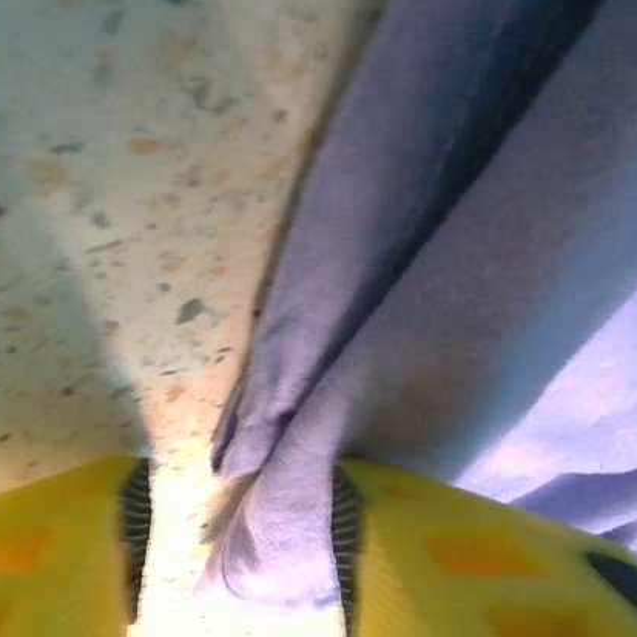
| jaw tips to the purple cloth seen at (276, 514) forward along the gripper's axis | 0.6 centimeters |
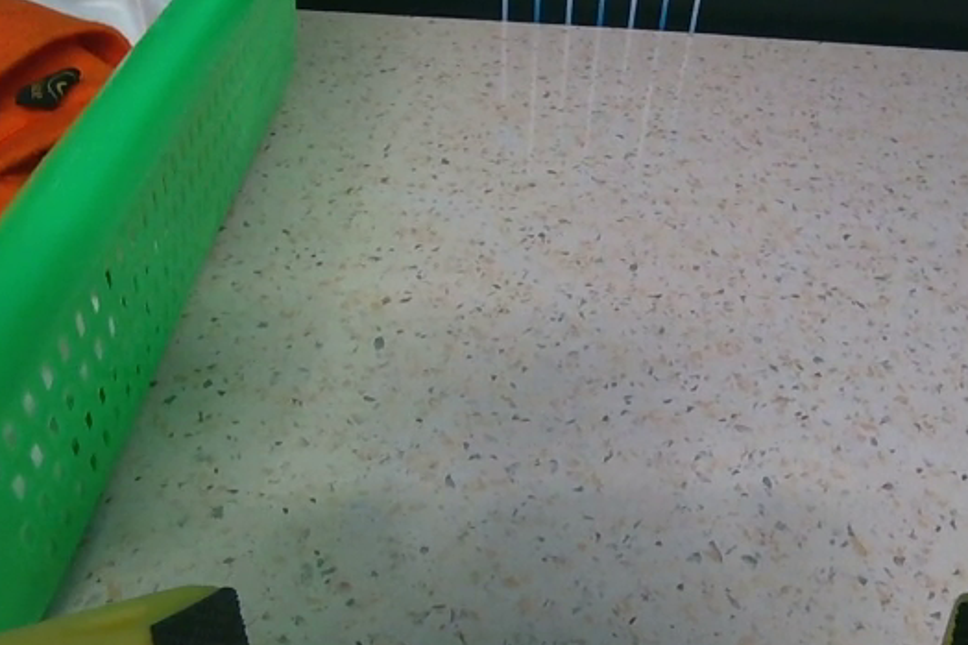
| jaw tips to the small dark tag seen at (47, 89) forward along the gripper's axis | 14.1 centimeters |
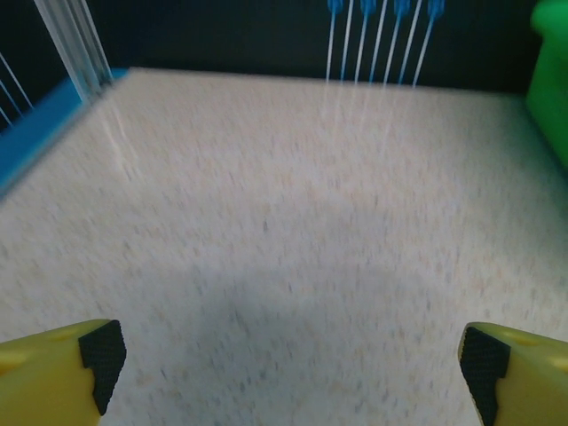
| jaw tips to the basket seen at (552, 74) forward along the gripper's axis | 28.6 centimeters |
